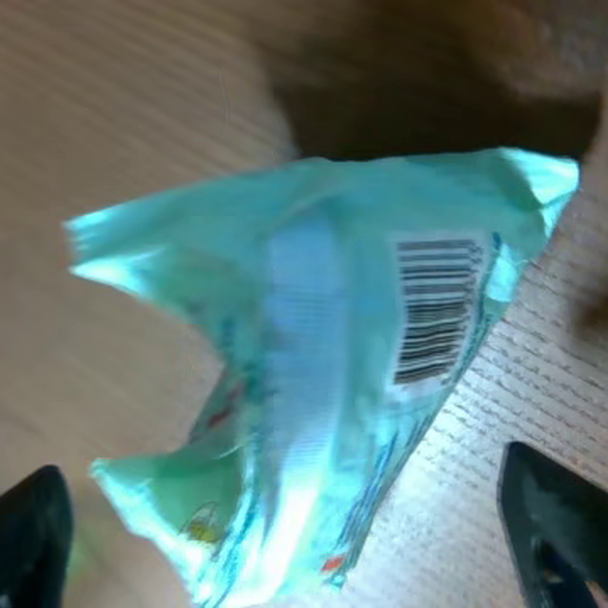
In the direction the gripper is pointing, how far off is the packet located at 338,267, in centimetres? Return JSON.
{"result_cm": 0.9}
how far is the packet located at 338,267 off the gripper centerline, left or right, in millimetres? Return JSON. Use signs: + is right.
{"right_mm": 11}
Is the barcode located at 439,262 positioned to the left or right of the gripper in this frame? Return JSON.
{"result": "right"}
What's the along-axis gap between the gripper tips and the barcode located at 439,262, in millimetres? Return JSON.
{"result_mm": 14}
